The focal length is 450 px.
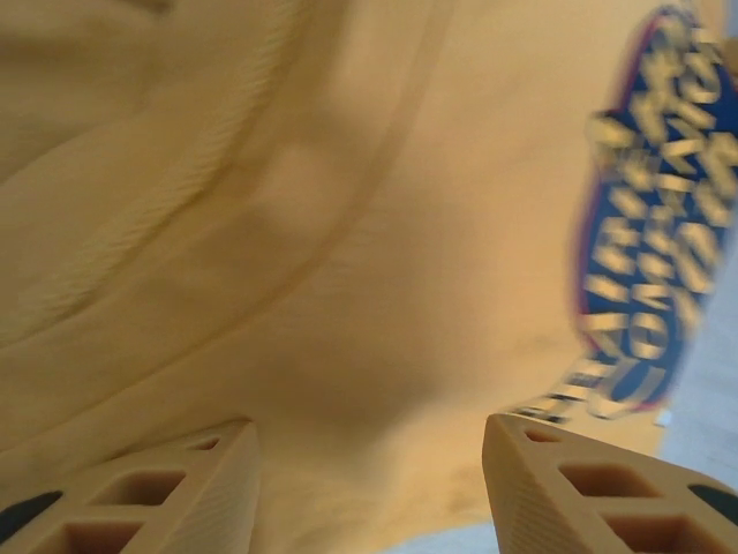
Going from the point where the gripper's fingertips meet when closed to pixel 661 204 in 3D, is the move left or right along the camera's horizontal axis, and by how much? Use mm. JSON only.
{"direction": "right", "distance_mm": 110}

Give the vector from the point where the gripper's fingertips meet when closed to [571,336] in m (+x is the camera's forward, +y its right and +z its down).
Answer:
(0.048, 0.065, -0.015)

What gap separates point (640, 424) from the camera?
0.642 feet

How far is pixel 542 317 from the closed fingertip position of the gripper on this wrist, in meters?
0.068

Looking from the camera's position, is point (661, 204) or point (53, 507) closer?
point (53, 507)

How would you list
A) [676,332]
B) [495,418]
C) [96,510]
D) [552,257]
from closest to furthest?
[96,510] < [495,418] < [552,257] < [676,332]

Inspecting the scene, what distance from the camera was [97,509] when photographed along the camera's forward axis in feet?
0.200

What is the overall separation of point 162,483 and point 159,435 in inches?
0.51

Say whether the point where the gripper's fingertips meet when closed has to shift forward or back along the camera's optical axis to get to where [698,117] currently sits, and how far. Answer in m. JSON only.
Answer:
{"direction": "forward", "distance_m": 0.069}

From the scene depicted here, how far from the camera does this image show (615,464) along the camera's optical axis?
0.231ft

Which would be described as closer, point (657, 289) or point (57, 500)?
point (57, 500)

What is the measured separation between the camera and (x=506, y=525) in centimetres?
8.2

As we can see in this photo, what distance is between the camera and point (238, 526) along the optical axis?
8.1 cm

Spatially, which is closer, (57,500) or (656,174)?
(57,500)

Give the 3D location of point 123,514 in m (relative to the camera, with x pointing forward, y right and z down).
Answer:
(0.060, -0.033, 0.032)

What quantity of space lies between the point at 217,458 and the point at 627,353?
149 mm

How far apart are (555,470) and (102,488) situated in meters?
0.069

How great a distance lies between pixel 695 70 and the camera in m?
0.156

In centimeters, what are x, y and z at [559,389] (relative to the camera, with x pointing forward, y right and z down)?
(14.7, 6.4, 3.8)

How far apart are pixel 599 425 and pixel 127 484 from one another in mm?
170

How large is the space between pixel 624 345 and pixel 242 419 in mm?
136

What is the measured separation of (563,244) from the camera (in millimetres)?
133

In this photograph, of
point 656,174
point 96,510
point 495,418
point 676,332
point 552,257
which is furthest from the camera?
point 676,332

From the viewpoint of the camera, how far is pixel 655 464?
0.070 metres

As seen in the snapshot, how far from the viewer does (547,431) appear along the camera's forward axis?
0.082 meters

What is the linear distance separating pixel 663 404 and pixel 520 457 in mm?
165

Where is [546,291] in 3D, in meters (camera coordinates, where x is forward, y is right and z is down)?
(0.132, 0.053, 0.005)
